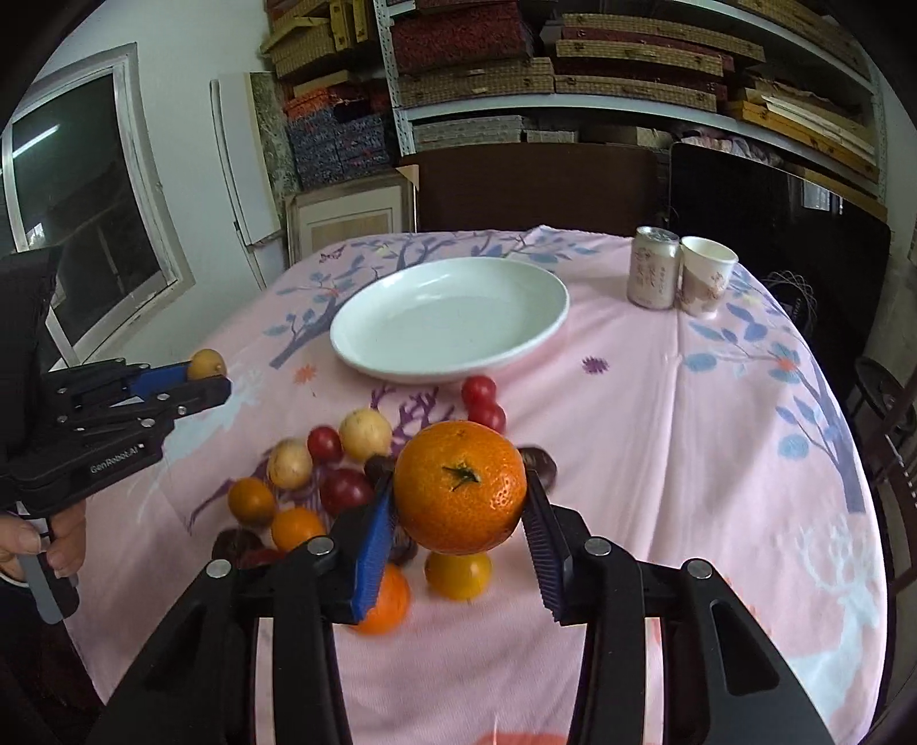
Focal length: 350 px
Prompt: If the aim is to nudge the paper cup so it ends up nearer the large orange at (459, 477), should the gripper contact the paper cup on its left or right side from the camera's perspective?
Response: right

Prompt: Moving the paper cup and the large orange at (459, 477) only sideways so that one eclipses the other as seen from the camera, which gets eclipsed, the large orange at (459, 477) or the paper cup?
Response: the paper cup

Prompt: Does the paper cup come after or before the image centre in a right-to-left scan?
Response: before

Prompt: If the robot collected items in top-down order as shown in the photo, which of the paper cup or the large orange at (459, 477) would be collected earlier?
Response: the paper cup

